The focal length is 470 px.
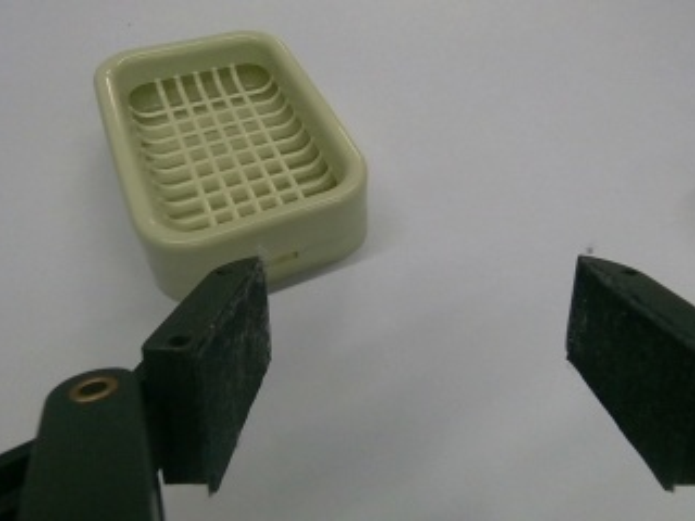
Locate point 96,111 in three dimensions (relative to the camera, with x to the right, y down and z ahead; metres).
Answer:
(-0.125, -0.074, 0.239)

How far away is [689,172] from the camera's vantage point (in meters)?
0.230

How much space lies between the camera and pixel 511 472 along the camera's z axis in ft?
0.473

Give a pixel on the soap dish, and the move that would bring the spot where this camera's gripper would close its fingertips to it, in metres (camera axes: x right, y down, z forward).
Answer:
(226, 153), offset (-0.067, -0.054, 0.094)

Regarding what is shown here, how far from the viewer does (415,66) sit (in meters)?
0.275

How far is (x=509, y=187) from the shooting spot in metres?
0.218

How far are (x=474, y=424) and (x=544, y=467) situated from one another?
0.025m

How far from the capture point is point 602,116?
25.5 centimetres

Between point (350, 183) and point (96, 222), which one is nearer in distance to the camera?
point (350, 183)

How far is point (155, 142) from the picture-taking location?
0.201 m

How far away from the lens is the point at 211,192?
0.187 metres

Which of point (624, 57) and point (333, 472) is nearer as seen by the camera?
point (333, 472)

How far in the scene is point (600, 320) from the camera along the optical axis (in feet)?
0.288

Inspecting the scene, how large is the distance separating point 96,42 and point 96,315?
7.29 inches

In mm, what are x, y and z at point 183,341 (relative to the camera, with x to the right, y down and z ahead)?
(-25, 12, 72)

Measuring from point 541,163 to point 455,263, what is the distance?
0.266 ft

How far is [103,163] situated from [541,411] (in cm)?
20.9

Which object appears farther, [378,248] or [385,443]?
[378,248]
